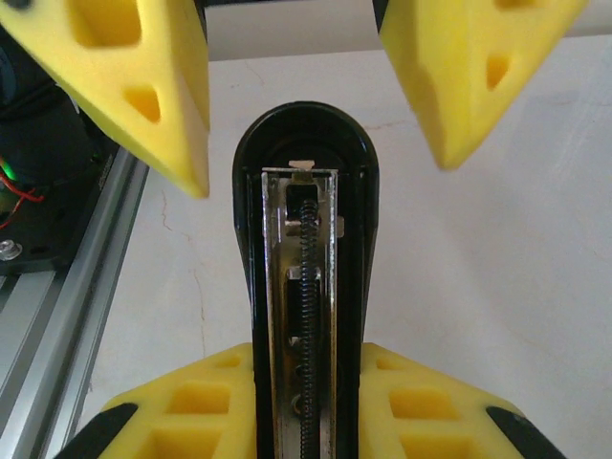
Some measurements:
Which is closer to the camera if you compare the point at (318, 145) and the point at (231, 236)? -> The point at (318, 145)
Which is closer to the camera if you compare the point at (51, 377) and the point at (495, 68)? -> The point at (495, 68)
Which is closer to the camera if you compare the point at (325, 108) and the point at (609, 328)? -> The point at (325, 108)
